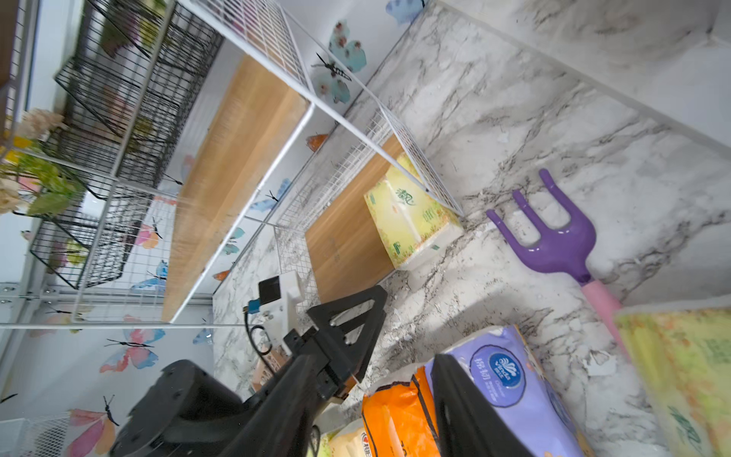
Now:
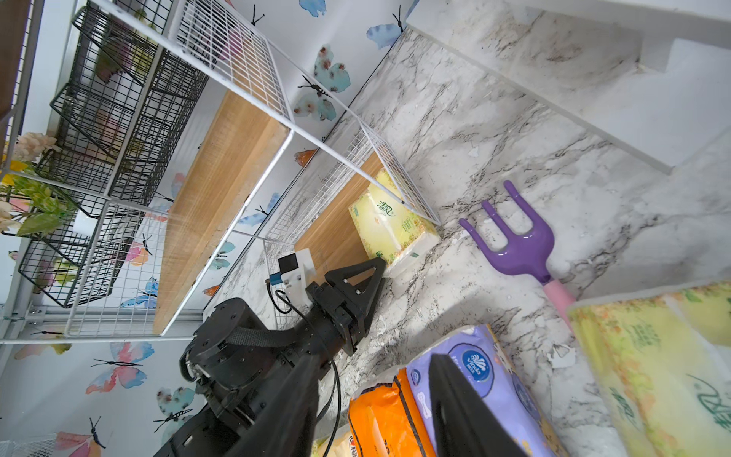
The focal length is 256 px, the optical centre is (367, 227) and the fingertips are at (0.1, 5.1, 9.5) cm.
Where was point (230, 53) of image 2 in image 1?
[244, 18]
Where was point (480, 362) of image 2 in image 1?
[509, 367]
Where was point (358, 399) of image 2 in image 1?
[373, 396]
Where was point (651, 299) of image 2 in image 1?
[727, 310]
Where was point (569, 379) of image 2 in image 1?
[608, 389]
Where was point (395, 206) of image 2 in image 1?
[415, 194]
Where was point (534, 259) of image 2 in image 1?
[571, 256]
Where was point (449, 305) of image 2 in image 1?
[471, 301]
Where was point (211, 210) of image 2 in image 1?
[221, 194]
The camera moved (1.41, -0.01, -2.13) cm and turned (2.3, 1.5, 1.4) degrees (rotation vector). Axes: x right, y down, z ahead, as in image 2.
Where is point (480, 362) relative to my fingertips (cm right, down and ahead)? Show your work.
In image 1: (509, 367)
Lens distortion: small
Corrected for the turn = (509, 367) rotated by (-2.3, -1.5, -1.4) degrees = (507, 375)
Disparity in x = 507 − 480 = 27 px
Pixels from centre = 507 − 367 = 140 px
Depth = (focal length × move right − pixels from centre × move ahead) ÷ disparity = (256 × 1.41 − 140 × (-2.13)) ÷ 27 = (360.96 − (-298.2)) ÷ 27 = 659.16 ÷ 27 = 24.4 cm
Right of the camera ≈ 10.8 cm
Down from the camera ≈ 12.1 cm
From the fingertips = (right, down, depth) − fingertips = (10.8, 12.1, 24.4) − (0.1, 5.1, 9.5) = (10.7, 7.0, 14.9) cm
Between the fingers? no
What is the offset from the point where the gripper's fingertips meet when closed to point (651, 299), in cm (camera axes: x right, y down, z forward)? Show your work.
In image 1: (727, 310)
Lens distortion: small
Corrected for the turn = (727, 310) rotated by (-2.3, -1.5, -1.4) degrees = (714, 310)
Disparity in x = 714 − 651 = 63 px
Pixels from centre = 714 − 367 = 347 px
Depth = (focal length × move right − pixels from centre × move ahead) ÷ disparity = (256 × 1.41 − 347 × (-2.13)) ÷ 63 = (360.96 − (-739.11)) ÷ 63 = 1100.07 ÷ 63 = 17.5 cm
Right of the camera ≈ 19.6 cm
Down from the camera ≈ 4.7 cm
From the fingertips = (right, down, depth) − fingertips = (19.6, 4.7, 17.5) − (0.1, 5.1, 9.5) = (19.5, -0.4, 8.0) cm
Between the fingers? no
